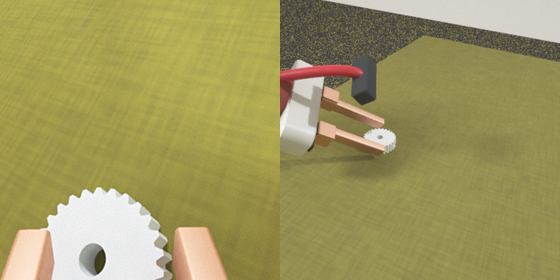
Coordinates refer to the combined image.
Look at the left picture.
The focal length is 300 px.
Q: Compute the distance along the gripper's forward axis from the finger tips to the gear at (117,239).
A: Around 0.007 meters.
